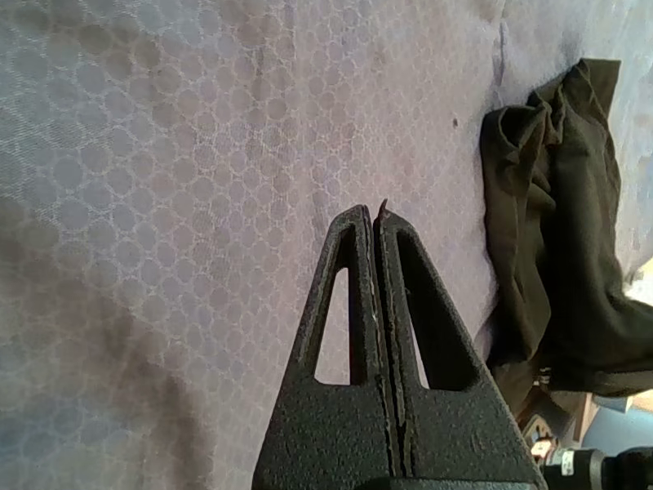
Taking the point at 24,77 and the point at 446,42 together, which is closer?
the point at 24,77

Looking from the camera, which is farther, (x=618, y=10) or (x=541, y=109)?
(x=618, y=10)

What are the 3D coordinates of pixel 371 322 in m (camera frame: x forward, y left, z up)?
(0.089, -0.008, -0.013)

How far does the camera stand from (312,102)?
0.184 m

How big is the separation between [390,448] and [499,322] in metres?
0.354

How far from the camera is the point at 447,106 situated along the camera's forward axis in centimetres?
27.4

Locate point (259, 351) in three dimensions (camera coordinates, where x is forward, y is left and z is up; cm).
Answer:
(18.2, 2.3, -3.7)

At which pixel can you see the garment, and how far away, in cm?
(568,210), 39.5 cm

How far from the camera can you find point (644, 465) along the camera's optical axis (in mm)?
561

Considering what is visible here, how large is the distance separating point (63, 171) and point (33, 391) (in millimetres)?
54

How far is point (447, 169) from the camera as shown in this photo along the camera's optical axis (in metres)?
0.287

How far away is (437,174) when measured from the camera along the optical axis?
27.8 centimetres

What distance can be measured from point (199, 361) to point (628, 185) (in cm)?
72.4

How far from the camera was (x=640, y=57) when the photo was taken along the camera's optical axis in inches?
25.05

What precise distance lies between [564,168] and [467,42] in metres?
0.162

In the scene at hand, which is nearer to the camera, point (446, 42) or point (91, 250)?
point (91, 250)

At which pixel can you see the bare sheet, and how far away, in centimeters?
[86, 145], 12.5 centimeters

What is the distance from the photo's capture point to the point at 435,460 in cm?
7.1

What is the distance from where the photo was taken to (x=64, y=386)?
0.437ft
